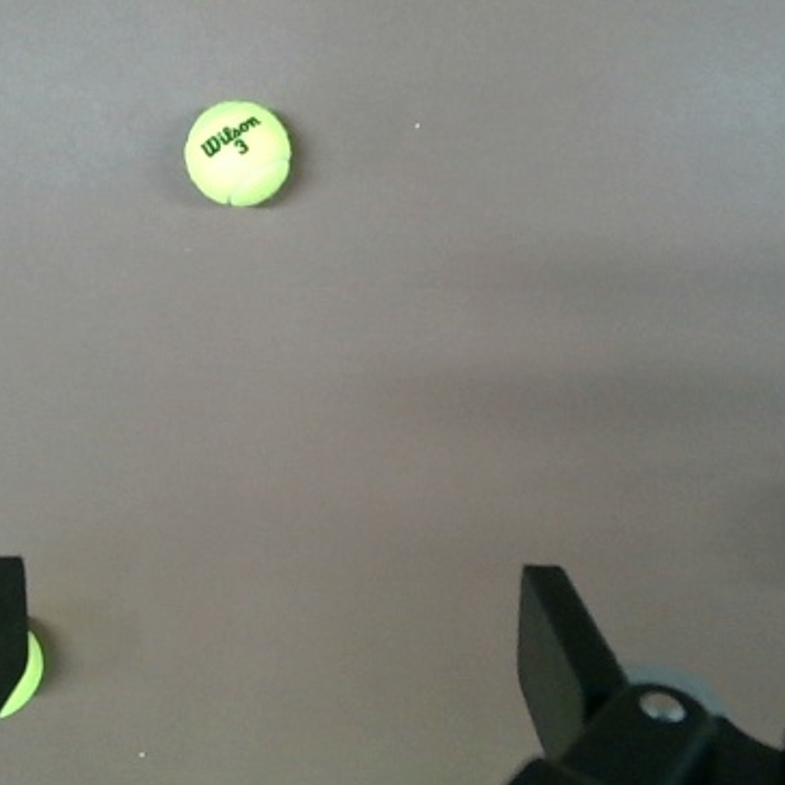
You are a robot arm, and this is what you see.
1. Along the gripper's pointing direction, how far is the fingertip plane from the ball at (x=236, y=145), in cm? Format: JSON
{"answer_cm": 37.3}
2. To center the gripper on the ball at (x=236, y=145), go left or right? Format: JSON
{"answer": "left"}
